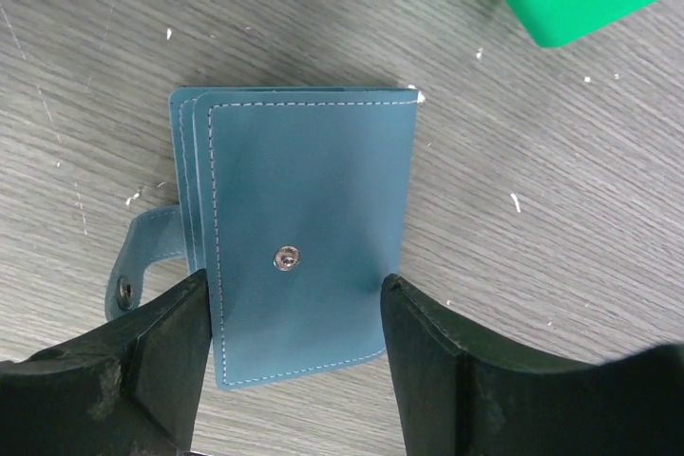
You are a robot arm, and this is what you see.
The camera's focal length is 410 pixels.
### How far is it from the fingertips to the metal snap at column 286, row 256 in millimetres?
21 mm

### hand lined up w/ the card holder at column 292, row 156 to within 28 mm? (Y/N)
N

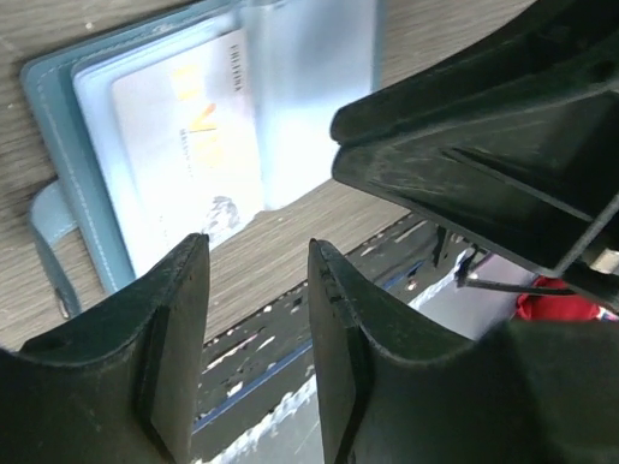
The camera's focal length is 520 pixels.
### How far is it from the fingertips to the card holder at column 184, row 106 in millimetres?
57 mm

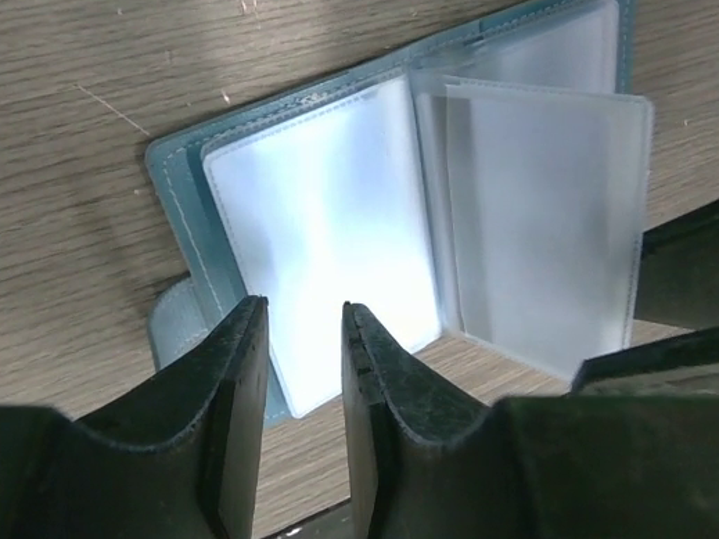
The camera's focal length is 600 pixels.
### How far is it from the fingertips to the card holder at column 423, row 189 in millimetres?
56 mm

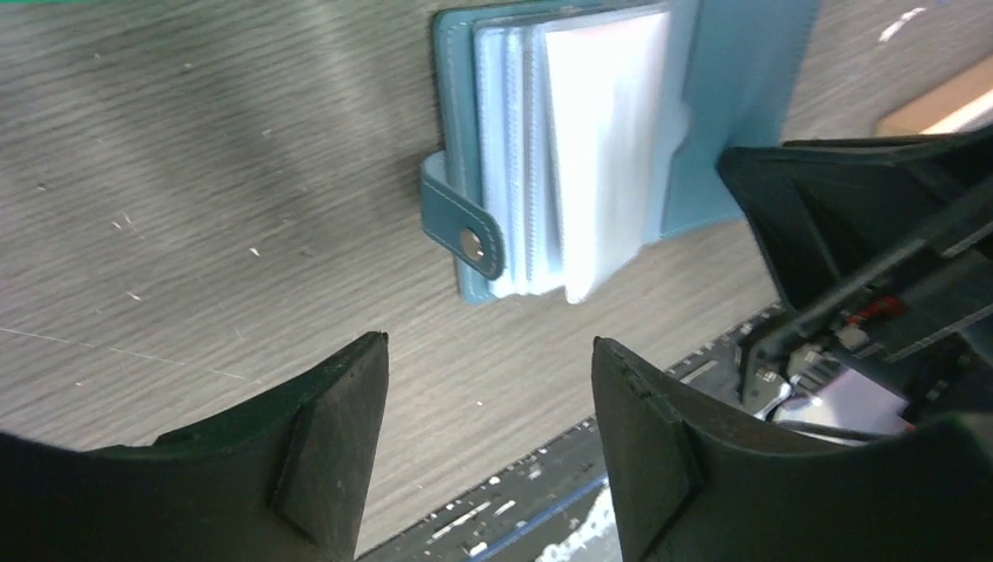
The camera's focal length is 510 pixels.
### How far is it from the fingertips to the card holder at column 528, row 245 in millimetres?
47 mm

